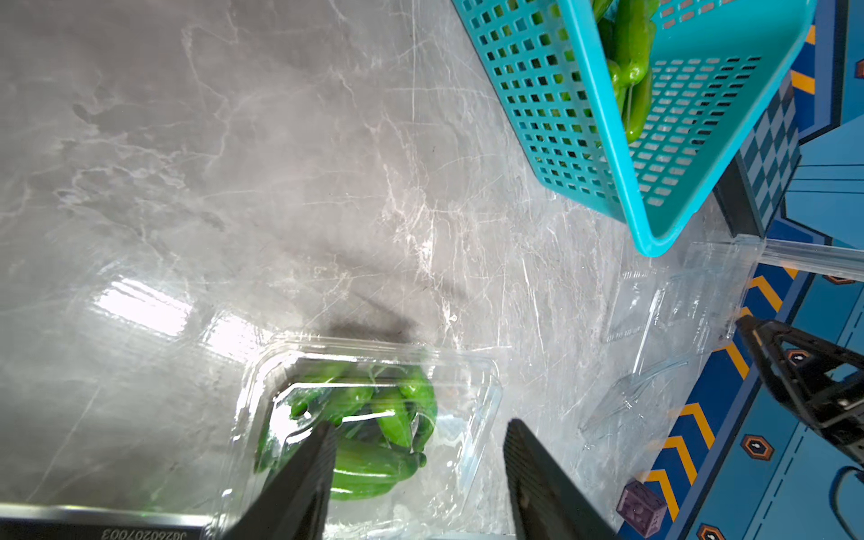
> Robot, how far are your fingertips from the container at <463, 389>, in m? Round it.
0.21
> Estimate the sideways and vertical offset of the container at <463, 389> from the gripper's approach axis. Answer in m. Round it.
0.04 to the right / 0.15 down
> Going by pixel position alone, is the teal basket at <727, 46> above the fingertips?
yes
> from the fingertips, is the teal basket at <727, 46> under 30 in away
yes
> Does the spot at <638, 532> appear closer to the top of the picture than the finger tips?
no
